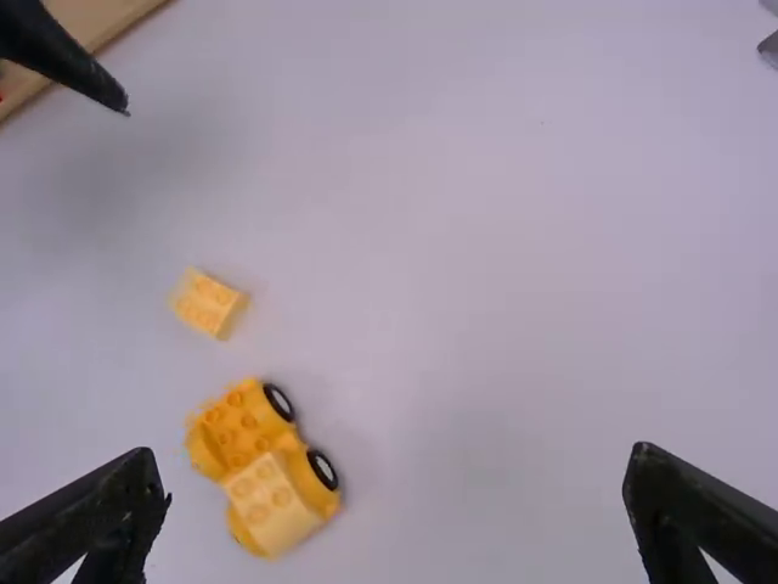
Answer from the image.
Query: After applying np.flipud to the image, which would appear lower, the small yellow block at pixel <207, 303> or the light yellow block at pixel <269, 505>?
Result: the small yellow block
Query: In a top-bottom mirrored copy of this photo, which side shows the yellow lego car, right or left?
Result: left
